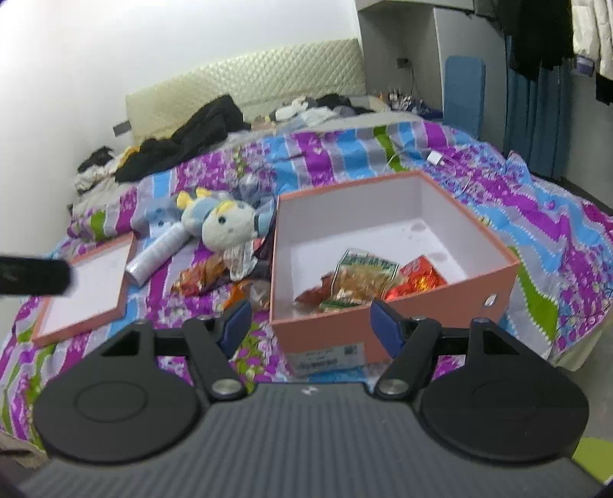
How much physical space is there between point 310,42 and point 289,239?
1.874 metres

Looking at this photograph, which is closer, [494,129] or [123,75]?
[123,75]

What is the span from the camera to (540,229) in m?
0.482

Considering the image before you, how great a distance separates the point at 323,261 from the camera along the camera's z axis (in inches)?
22.09

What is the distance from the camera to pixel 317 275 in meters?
0.528

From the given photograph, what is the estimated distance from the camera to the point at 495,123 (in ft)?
6.197

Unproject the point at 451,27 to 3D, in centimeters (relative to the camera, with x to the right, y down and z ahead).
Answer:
(98.5, -147.3, 140.8)

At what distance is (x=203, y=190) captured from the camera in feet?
2.320

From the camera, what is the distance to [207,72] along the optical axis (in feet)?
5.646

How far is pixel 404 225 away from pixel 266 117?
4.524ft

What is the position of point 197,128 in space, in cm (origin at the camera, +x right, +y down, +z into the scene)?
(-48.8, -46.9, 110.0)

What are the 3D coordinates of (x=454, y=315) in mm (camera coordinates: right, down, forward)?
(176, 97, 307)

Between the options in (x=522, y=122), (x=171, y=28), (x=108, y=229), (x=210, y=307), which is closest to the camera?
(x=210, y=307)

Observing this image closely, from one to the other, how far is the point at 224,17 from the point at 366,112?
1.326 m

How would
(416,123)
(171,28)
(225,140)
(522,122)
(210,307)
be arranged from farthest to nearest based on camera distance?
(522,122), (171,28), (225,140), (416,123), (210,307)

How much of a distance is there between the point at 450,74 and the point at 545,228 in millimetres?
1581

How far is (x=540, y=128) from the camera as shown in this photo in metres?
1.560

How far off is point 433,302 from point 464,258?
0.651ft

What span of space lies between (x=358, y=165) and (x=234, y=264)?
20.89 inches

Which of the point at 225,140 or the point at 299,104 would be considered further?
the point at 299,104

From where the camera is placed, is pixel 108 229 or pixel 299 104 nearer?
pixel 108 229

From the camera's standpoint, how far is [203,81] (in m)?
1.742

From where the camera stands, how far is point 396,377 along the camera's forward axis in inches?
2.36
